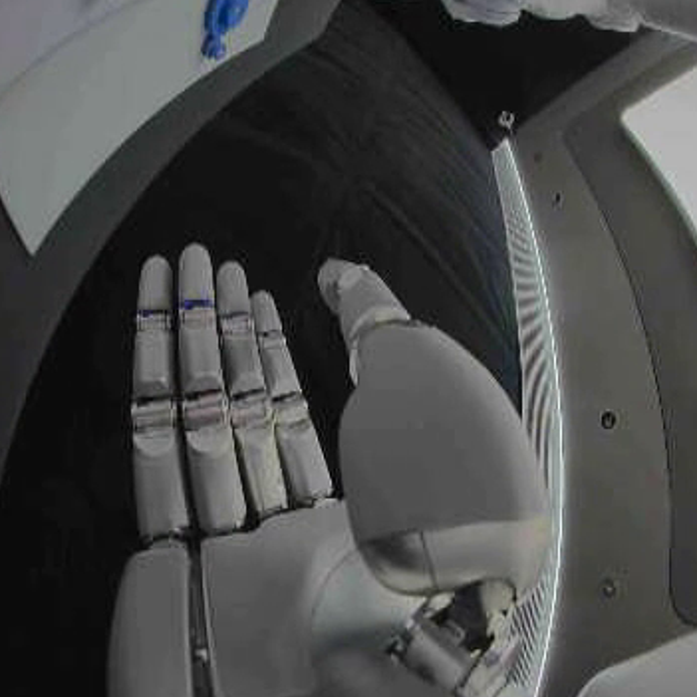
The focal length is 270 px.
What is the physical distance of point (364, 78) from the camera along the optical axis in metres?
1.21

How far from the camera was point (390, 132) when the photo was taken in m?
1.18

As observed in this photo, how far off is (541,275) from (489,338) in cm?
73.9

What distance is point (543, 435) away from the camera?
3.601 feet

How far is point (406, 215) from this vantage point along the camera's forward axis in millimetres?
1070

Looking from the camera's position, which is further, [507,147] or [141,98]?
[507,147]

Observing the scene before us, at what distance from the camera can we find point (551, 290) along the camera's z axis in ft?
4.64

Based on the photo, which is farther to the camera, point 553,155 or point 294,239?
point 553,155

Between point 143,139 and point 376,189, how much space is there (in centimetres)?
93.1

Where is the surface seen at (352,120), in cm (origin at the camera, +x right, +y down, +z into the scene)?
(2.5, -82.3, 103.5)

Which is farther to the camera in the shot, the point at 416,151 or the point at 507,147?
the point at 507,147

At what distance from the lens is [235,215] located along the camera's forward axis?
2.122 feet

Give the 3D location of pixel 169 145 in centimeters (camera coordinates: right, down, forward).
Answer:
(-22.1, -20.4, 25.0)

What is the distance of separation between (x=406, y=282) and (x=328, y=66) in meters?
0.99

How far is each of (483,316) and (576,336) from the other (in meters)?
0.59

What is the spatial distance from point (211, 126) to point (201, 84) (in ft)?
1.83

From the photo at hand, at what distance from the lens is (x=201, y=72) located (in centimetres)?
21.2

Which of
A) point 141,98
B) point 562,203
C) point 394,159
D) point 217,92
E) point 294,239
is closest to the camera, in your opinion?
point 141,98

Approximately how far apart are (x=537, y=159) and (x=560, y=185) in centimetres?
47.9

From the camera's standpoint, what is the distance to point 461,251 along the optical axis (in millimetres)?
1278

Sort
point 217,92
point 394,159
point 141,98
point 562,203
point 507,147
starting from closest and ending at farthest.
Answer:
1. point 141,98
2. point 217,92
3. point 394,159
4. point 562,203
5. point 507,147

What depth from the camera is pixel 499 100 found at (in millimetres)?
2050

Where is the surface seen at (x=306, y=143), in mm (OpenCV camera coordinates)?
(-145, -592, 847)
